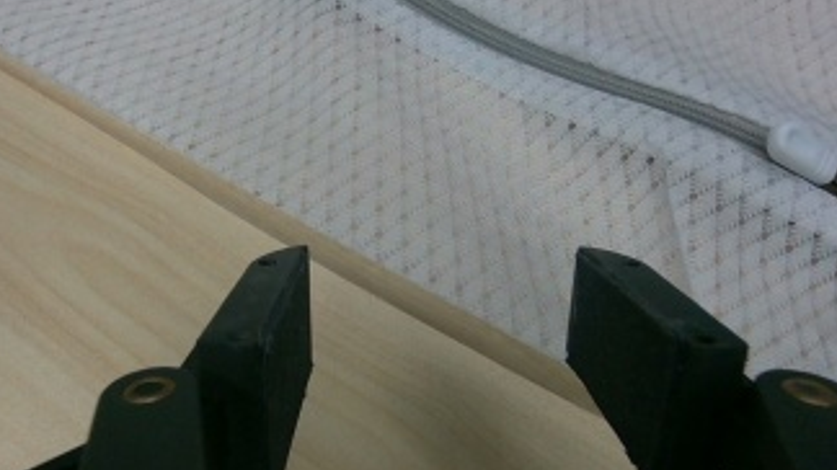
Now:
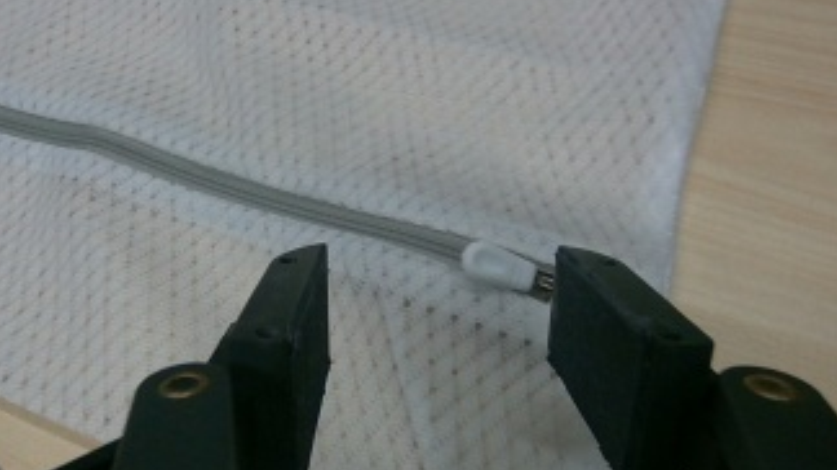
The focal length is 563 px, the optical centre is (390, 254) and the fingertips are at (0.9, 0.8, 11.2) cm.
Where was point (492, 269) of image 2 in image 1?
[803, 151]
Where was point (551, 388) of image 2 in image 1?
[833, 285]
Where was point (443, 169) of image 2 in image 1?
[710, 58]
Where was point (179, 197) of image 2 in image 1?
[425, 29]
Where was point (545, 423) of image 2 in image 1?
[828, 317]
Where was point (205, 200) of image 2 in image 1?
[453, 38]
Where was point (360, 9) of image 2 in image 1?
out of view
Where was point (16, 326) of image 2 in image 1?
[247, 116]
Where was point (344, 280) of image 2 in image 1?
[614, 141]
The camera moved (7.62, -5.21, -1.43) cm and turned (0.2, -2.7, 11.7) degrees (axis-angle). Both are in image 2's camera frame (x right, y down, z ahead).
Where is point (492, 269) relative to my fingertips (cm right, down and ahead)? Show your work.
Same point in image 1: (803, 151)
Lens distortion: small
Corrected for the turn = (803, 151) rotated by (-0.2, 2.7, -11.7) degrees = (814, 62)
Parallax in x = 814 - 492 = 322 px
Pixels from centre = 814 - 390 = 424 px
Depth = (focal length * move right - pixels from centre * move ahead) / parallax = (563 * 7.62 - 424 * (-1.43)) / 322 = (4290.06 - (-606.32)) / 322 = 4896.38 / 322 = 15.2 cm
Right of the camera = (x - centre x) * depth / focal length = (492 - 390) * 15.2 / 563 = 2.8 cm
Down from the camera = (y - centre y) * depth / focal length = (269 - 254) * 15.2 / 563 = 0.4 cm
From the fingertips = (right, down, depth) - fingertips = (2.8, 0.4, 15.2) - (0.9, 0.8, 11.2) = (1.9, -0.4, 4.0) cm
If I closed now, would that point be between the fingertips? no
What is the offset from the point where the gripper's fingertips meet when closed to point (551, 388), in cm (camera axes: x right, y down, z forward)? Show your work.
Same point in image 1: (833, 285)
Lens distortion: small
Corrected for the turn = (833, 285) rotated by (-0.2, 2.7, -11.7) degrees = (875, 191)
Parallax in x = 875 - 551 = 324 px
Pixels from centre = 875 - 390 = 485 px
Depth = (focal length * move right - pixels from centre * move ahead) / parallax = (563 * 7.62 - 485 * (-1.43)) / 324 = (4290.06 - (-693.55)) / 324 = 4983.61 / 324 = 15.4 cm
Right of the camera = (x - centre x) * depth / focal length = (551 - 390) * 15.4 / 563 = 4.4 cm
Down from the camera = (y - centre y) * depth / focal length = (388 - 254) * 15.4 / 563 = 3.7 cm
From the fingertips = (right, down, depth) - fingertips = (4.4, 3.7, 15.4) - (0.9, 0.8, 11.2) = (3.5, 2.9, 4.2) cm
If I closed now, would that point be between the fingertips? no
